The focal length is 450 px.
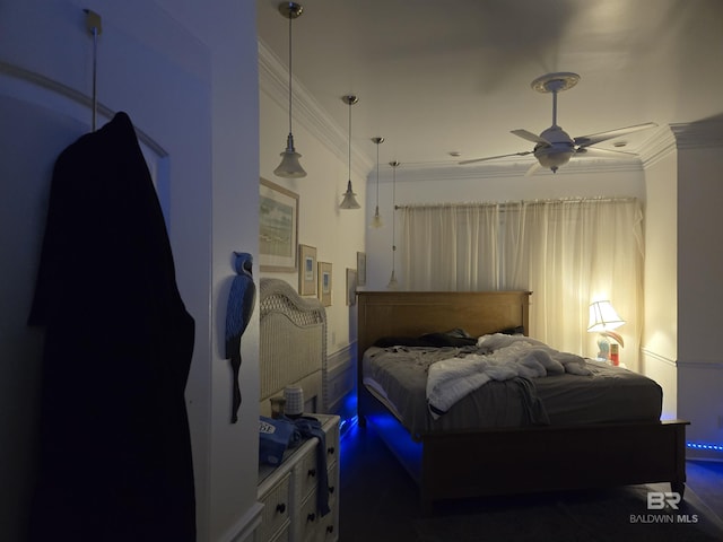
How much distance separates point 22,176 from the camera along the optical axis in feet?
2.09

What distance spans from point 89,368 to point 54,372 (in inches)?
1.8

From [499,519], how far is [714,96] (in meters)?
3.28

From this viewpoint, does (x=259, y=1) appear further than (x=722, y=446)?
No

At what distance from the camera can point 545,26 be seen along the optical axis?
2.28 metres

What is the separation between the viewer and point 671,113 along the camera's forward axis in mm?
3520

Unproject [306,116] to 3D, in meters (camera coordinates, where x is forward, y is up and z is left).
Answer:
(3.33, 1.15, 0.41)

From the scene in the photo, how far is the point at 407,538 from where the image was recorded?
2561mm

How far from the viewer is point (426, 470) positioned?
106 inches

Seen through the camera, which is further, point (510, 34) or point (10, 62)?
point (510, 34)

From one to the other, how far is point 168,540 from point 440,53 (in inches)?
102

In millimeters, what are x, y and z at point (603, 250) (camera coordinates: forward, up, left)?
(4785, 223, -2589)

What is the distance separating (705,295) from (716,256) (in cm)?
35

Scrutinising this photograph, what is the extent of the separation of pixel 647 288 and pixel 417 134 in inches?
111

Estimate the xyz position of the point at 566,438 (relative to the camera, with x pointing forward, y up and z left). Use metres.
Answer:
(2.85, -1.07, -1.30)

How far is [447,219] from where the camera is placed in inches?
204

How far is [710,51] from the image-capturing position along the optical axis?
2.54 meters

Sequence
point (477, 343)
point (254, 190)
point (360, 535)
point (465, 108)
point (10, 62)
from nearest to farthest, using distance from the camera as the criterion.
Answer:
point (10, 62) → point (254, 190) → point (360, 535) → point (465, 108) → point (477, 343)

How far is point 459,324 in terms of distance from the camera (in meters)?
4.80

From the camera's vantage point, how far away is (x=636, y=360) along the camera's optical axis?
182 inches

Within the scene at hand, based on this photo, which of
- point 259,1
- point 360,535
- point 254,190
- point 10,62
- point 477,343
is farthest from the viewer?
point 477,343

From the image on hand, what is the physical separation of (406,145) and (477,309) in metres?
1.90

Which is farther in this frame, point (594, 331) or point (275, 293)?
point (594, 331)
